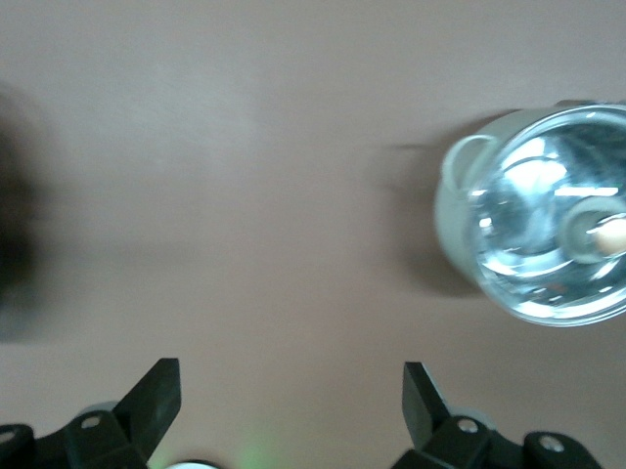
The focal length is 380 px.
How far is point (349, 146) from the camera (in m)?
0.53
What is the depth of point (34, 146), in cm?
54.7
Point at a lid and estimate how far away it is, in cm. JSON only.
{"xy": [549, 202], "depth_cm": 48.2}
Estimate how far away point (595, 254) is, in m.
0.38
